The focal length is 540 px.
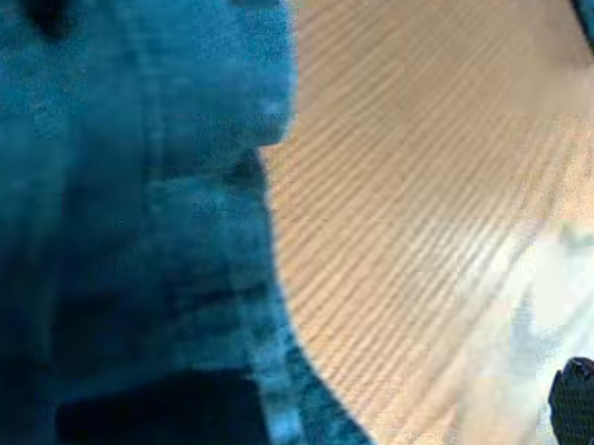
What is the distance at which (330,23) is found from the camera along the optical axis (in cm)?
19.9

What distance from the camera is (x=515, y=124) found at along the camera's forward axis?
277mm

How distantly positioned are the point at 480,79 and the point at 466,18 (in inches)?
1.20

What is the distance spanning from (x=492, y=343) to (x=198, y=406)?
6.99 inches

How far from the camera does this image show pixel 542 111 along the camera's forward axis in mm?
296

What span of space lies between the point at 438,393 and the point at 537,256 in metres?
0.10

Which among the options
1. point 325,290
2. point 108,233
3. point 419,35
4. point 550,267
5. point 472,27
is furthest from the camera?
point 550,267

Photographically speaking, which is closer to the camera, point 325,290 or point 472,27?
point 325,290

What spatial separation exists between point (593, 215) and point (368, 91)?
0.20 m

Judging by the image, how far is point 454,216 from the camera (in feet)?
0.78

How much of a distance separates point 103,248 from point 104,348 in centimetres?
2.0

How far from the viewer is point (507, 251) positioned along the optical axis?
26.2 centimetres

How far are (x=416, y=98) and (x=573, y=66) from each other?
0.16 meters

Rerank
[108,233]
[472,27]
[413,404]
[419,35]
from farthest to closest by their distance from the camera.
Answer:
[472,27], [419,35], [413,404], [108,233]

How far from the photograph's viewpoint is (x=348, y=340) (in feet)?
0.64

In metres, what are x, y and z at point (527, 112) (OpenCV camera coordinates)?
(0.125, -0.060, 0.286)

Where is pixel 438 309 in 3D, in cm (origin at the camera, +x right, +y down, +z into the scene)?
(5.9, 3.6, 22.6)

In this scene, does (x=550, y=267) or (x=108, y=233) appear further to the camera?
(x=550, y=267)

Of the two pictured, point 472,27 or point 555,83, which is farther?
point 555,83

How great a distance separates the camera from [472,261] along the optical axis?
244 mm

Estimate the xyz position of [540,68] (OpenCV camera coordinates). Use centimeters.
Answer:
(13.9, -8.8, 29.9)

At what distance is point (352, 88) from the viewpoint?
204 mm

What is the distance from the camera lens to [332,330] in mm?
189
